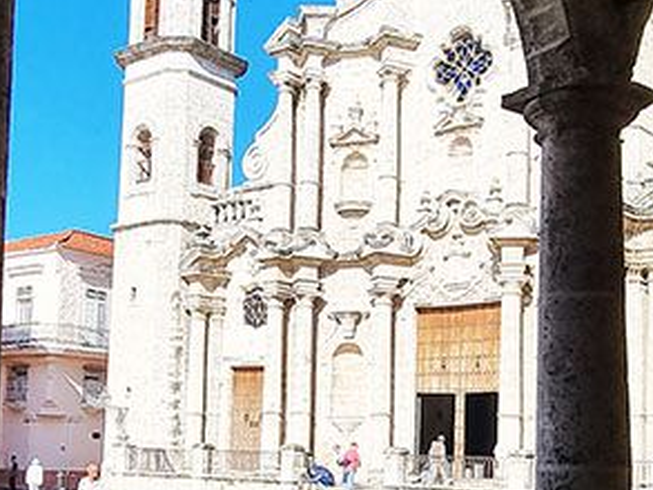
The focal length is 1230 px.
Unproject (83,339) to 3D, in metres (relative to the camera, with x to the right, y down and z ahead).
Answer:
(-7.27, 2.83, 37.05)

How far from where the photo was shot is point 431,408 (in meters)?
24.7

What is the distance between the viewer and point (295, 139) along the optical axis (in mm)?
27700

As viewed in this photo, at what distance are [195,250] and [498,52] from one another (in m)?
8.02

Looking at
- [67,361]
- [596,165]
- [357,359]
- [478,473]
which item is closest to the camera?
[596,165]

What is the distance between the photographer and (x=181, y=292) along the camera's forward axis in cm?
2805

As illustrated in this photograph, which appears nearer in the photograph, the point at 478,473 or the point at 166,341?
the point at 478,473

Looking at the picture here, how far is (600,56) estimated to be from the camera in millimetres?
5566

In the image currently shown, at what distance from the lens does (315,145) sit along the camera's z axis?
27.5 meters

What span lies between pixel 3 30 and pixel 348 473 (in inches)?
810

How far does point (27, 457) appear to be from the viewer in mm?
35142

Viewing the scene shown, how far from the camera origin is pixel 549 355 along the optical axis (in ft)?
17.7

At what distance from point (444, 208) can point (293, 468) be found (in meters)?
5.90

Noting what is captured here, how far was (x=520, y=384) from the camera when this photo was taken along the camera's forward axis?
2242 cm

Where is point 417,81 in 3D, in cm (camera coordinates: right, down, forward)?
(198, -354, 2646)

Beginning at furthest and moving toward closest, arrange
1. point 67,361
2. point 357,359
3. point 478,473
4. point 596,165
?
1. point 67,361
2. point 357,359
3. point 478,473
4. point 596,165

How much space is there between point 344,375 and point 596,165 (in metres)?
20.6

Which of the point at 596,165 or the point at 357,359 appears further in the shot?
the point at 357,359

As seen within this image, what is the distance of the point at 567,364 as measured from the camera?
210 inches

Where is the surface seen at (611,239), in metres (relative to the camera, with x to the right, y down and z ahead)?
(1.28, -0.03, 5.47)

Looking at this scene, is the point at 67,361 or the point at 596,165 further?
the point at 67,361

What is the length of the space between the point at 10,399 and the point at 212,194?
11580 millimetres

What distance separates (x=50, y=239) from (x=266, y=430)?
15.6m
